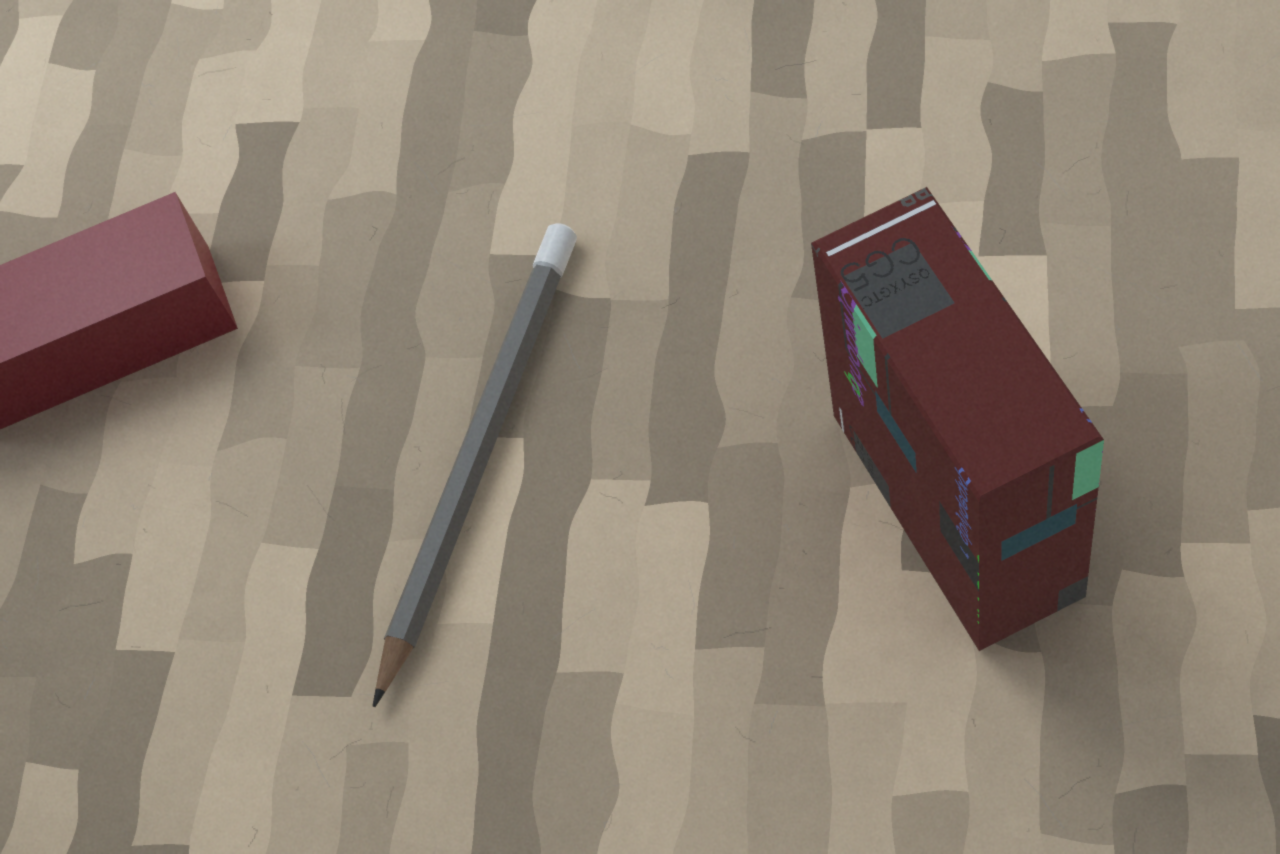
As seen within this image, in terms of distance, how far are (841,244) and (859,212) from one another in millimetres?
102

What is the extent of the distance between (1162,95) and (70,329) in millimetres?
295

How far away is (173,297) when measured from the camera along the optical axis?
51.9 cm

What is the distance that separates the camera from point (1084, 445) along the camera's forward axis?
39.8cm

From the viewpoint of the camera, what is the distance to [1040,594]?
45.2 centimetres

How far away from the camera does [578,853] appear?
1.495 ft

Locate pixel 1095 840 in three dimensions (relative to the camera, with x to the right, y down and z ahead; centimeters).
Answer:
(10.1, 9.1, 44.0)

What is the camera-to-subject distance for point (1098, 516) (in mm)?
476

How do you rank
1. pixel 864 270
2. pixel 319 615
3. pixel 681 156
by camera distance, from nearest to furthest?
1. pixel 864 270
2. pixel 319 615
3. pixel 681 156

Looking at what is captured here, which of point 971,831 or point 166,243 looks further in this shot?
point 166,243

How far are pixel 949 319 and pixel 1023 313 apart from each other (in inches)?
3.79

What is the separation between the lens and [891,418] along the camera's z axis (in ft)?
1.43

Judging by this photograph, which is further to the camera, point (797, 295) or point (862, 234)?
point (797, 295)

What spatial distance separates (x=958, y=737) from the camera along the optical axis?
455 mm

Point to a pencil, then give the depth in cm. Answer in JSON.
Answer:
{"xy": [474, 454], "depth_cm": 50.1}

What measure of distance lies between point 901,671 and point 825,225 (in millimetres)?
128

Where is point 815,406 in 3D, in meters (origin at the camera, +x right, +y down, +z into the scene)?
(0.044, -0.005, 0.502)

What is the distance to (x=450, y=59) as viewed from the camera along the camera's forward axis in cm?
57.5
